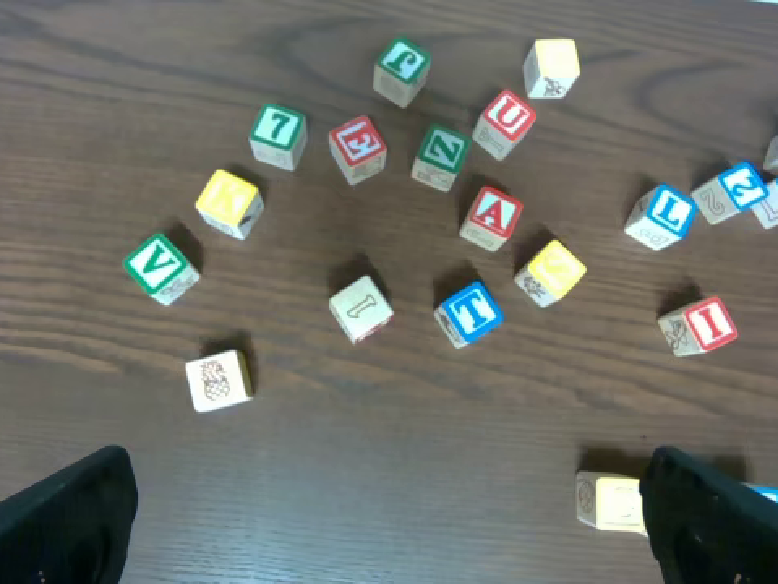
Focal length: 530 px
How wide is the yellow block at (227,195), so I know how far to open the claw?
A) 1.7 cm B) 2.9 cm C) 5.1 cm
B
